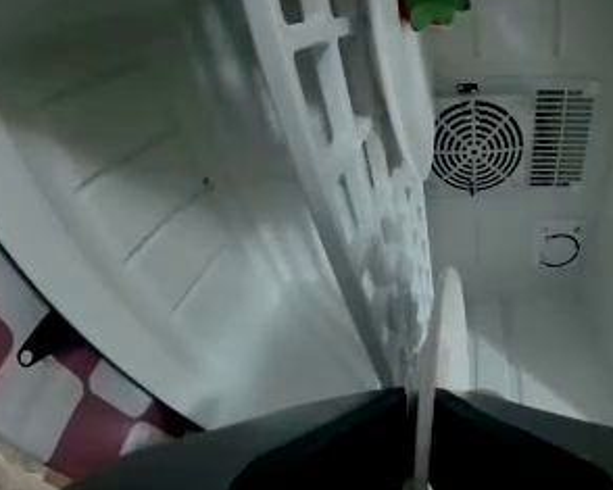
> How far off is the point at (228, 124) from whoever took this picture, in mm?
302 millimeters
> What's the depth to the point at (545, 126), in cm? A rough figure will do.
18 centimeters
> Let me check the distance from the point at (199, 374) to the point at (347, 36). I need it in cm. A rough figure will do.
31 centimeters
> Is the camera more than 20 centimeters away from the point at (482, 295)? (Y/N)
Y
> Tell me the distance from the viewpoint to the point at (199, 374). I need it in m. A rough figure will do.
0.31 meters
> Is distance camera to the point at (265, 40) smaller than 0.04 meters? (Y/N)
N
